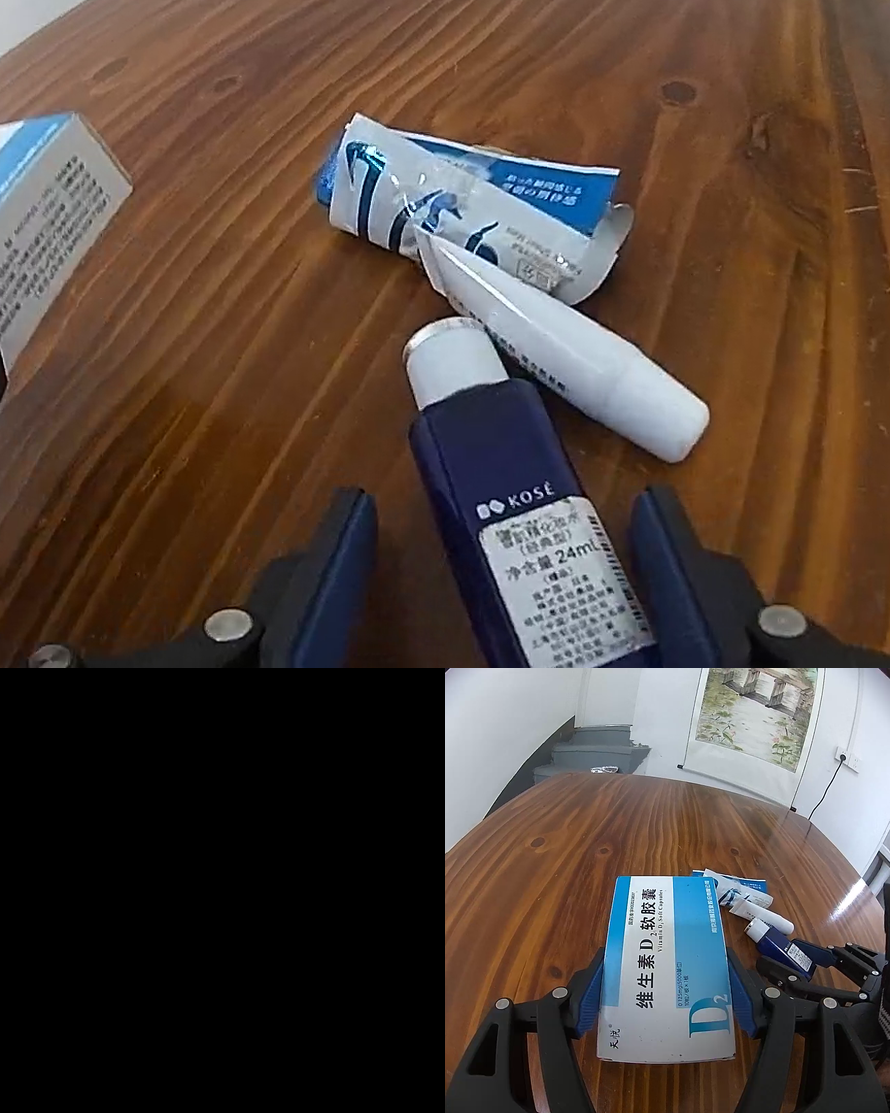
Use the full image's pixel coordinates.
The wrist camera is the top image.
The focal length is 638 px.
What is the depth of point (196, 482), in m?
0.137
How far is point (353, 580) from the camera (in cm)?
10.1
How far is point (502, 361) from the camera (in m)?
0.145
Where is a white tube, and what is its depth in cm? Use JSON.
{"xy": [577, 359], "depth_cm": 13.3}
